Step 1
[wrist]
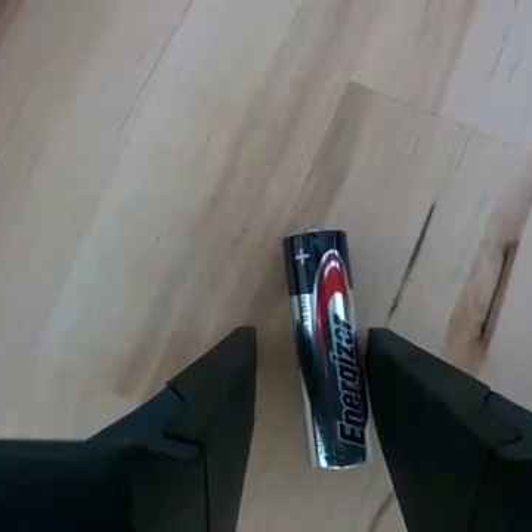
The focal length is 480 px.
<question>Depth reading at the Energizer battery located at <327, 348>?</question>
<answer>99 mm</answer>
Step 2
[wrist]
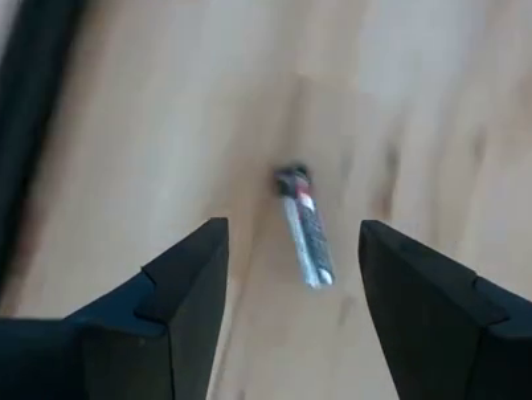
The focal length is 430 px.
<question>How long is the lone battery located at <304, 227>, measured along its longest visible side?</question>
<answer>52 mm</answer>
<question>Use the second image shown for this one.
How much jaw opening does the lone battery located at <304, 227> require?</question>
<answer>14 mm</answer>
